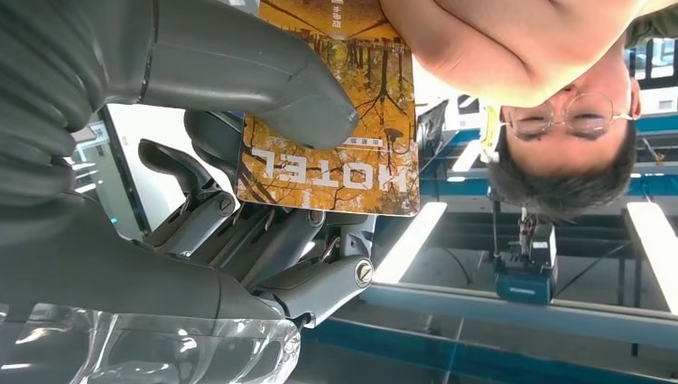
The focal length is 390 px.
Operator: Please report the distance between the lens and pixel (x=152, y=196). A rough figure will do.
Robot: Around 3.01 m.
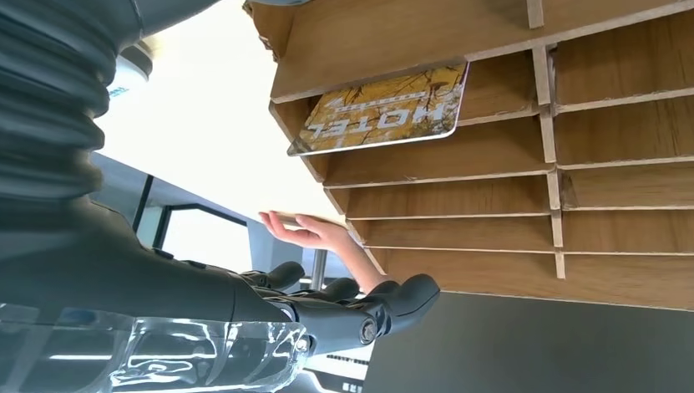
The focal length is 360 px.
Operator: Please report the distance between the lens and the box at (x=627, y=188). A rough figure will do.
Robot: Around 0.14 m.
